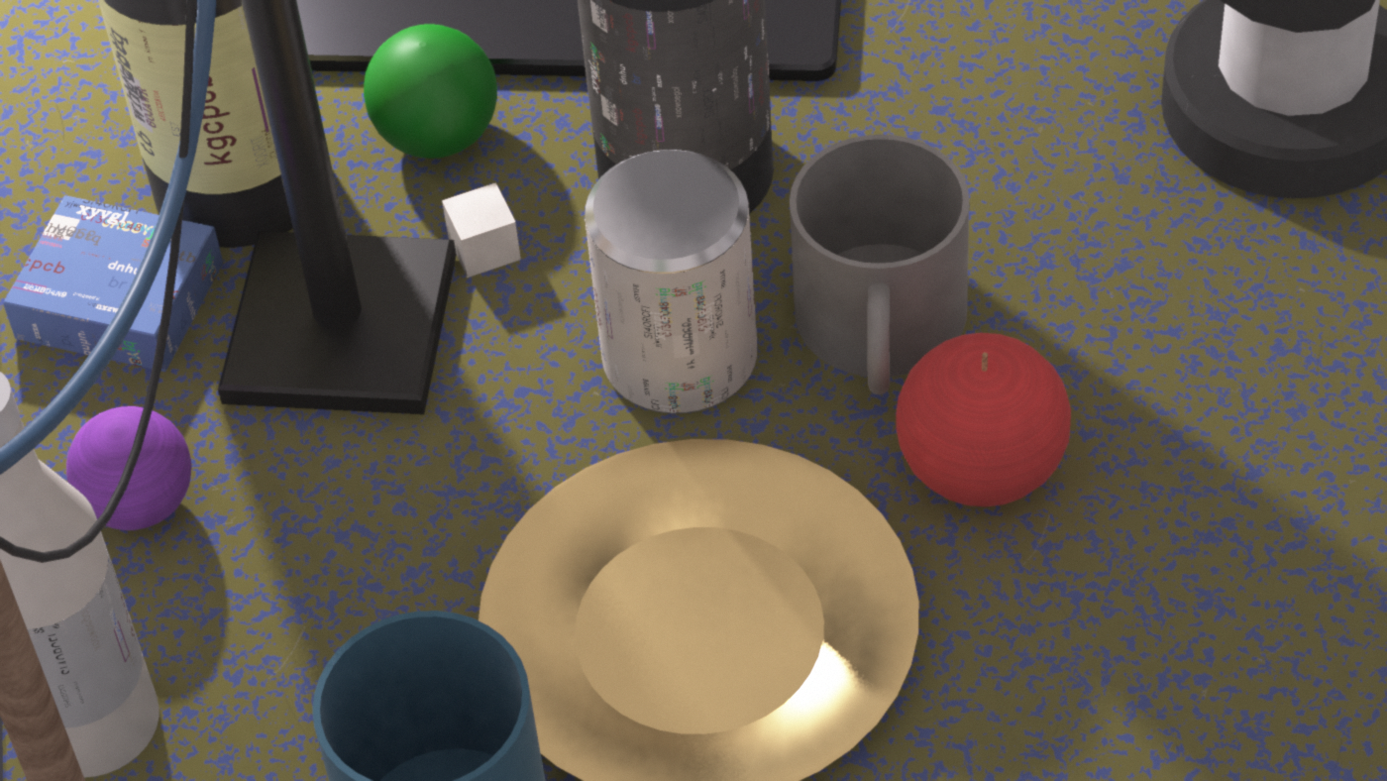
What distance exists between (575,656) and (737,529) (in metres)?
0.099

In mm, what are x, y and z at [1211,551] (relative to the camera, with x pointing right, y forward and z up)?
(233, 1446, -72)

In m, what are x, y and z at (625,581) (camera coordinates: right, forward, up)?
(-0.031, 1.449, -0.086)

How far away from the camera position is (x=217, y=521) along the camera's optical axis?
1.487m

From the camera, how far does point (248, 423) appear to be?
1522 millimetres

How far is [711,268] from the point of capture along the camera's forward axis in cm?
143.4

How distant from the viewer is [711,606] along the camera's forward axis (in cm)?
143.8

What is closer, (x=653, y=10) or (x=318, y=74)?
(x=653, y=10)

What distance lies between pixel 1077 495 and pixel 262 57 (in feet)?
1.370

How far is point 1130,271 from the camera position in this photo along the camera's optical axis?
1551 millimetres

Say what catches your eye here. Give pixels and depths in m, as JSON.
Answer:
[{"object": "box", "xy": [99, 277], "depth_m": 1.547}, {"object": "cube", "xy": [481, 230], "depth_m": 1.553}]

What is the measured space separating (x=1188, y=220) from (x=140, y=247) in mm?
511

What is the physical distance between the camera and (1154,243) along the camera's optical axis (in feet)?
5.123

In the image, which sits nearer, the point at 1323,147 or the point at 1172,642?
the point at 1172,642

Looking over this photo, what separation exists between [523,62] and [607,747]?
1.369 ft

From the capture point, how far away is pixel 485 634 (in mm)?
1314

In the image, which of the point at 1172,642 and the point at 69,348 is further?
the point at 69,348

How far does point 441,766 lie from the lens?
1393 millimetres
